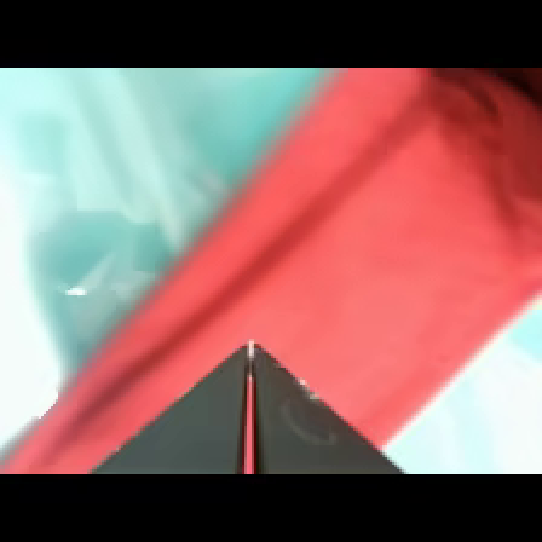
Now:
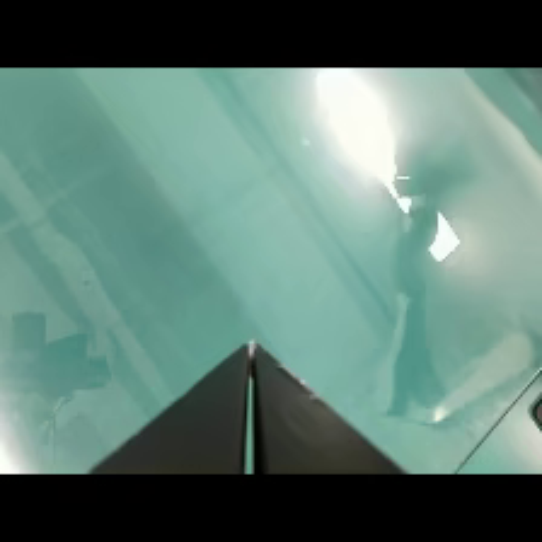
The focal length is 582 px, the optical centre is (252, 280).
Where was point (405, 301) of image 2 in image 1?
out of view
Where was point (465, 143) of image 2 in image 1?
out of view
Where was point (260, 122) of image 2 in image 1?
out of view
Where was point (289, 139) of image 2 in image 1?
out of view
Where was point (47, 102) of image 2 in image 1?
out of view
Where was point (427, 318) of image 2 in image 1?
out of view
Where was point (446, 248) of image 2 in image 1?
out of view
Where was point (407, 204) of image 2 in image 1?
out of view
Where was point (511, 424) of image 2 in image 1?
out of view
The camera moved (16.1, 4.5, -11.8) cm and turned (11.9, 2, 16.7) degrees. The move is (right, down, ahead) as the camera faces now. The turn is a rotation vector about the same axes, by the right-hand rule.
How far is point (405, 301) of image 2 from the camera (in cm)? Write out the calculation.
In image 1: out of view, so can't triangulate
Depth by eye ≈ 56.1 cm
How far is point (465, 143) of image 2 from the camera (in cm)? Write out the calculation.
In image 1: out of view, so can't triangulate
Depth by eye ≈ 61.9 cm
